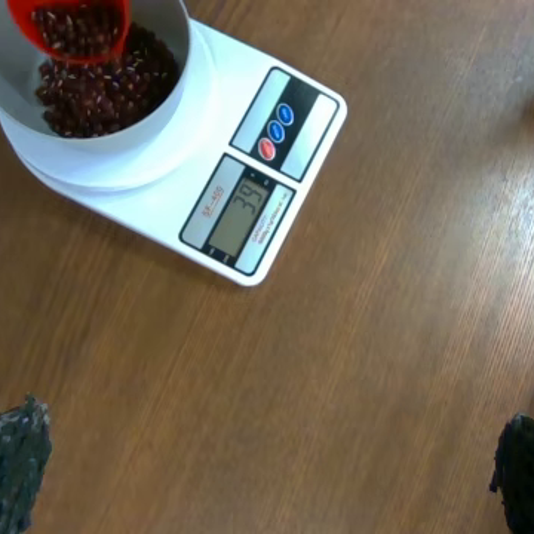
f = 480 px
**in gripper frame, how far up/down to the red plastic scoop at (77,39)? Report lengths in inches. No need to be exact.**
up 3 inches

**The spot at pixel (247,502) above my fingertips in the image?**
no

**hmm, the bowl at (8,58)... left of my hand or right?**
left

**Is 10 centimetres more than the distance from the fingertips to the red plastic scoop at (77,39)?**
no

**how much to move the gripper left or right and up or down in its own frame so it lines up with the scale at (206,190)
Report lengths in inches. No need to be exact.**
left 2 inches / down 1 inch

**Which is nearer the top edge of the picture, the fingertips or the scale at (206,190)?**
the scale at (206,190)

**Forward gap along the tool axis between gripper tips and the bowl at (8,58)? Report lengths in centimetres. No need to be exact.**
24 centimetres

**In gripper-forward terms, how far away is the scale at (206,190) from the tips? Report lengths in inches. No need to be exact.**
9 inches

